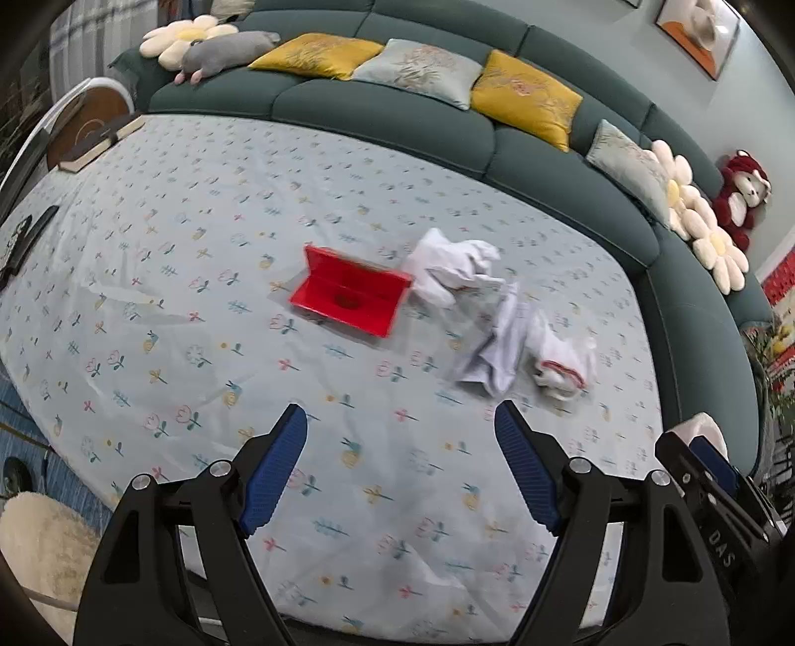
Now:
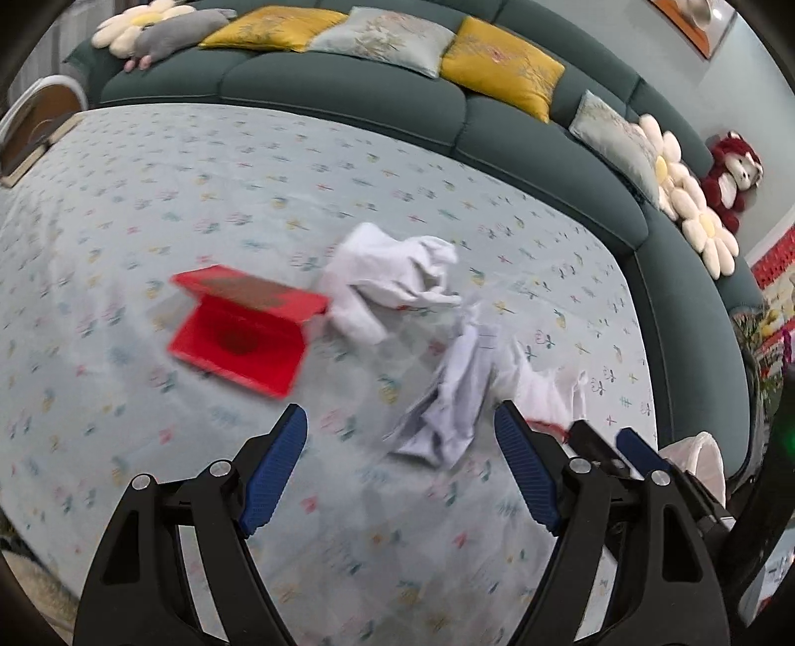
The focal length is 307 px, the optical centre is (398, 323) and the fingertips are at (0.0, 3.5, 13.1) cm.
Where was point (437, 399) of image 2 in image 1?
[491, 341]
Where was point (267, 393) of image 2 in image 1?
[370, 336]
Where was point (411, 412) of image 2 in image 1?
[473, 352]
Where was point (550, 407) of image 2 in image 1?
[569, 359]
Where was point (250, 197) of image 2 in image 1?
[338, 203]
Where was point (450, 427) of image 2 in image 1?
[499, 365]
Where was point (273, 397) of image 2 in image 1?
[373, 339]
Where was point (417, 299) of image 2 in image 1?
[473, 280]
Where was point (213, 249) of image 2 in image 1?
[316, 237]
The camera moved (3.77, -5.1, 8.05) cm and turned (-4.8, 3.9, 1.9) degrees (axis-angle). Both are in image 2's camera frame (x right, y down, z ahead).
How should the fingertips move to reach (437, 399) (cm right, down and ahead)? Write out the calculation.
Same point in image 1: (491, 341)
Lens distortion: small
Corrected for the turn = (491, 341) rotated by (4.8, -3.9, -1.9) degrees = (469, 312)
Parallax in y = 312 - 399 = -87 px
Pixels from centre = 312 - 323 = -11 px
Depth = (focal length * move down - pixels from centre * move ahead) / parallax = (307 * (-5.1) - (-11) * 8.05) / (-87) = (-1565.7 - (-88.55)) / (-87) = -1477.15 / (-87) = 17.0 cm
Right of the camera ≈ 2.2 cm
Down from the camera ≈ 4.4 cm
From the fingertips = (right, down, depth) - fingertips = (2.2, 4.4, 17.0) - (0.0, 3.5, 13.1) = (2.2, 0.9, 3.9) cm
If I closed now, would that point be between the fingertips? no
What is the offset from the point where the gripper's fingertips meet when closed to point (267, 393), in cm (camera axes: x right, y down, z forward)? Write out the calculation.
Same point in image 1: (370, 336)
Lens distortion: too large to triangulate
Estimated depth ≈ 16.3 cm
Right of the camera ≈ -7.6 cm
Down from the camera ≈ 4.1 cm
From the fingertips = (right, down, depth) - fingertips = (-7.6, 4.1, 16.3) - (0.0, 3.5, 13.1) = (-7.6, 0.6, 3.2) cm
If I closed now, would that point be between the fingertips? no
